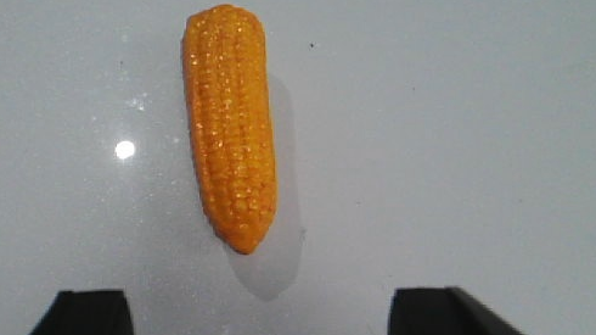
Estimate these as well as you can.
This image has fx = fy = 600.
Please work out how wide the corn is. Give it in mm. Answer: 38 mm
